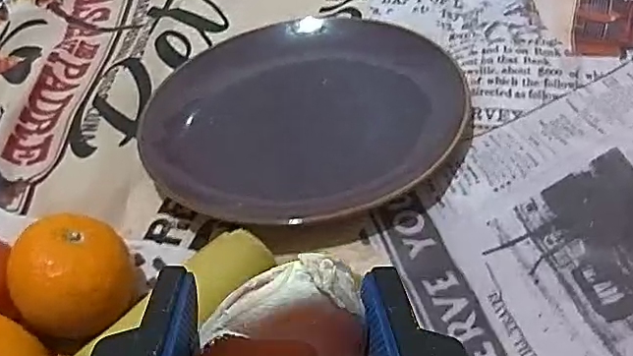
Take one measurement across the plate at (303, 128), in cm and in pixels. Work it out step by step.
Real size ≈ 19.5 cm
Edge pixels: (136, 141), (471, 103)
Size in the image = √((471 - 136)² + (141 - 103)²) = 337 px
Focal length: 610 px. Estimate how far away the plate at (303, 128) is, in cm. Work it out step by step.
Distance = focal length · real size / size in the image = 610 · 19.5 / 337 = 35.3 cm
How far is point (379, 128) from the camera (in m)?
0.35
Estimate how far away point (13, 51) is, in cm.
48.8
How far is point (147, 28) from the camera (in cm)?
49.3
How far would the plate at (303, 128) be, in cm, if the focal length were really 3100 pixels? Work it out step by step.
Distance = focal length · real size / size in the image = 3100 · 19.5 / 337 = 179.4 cm
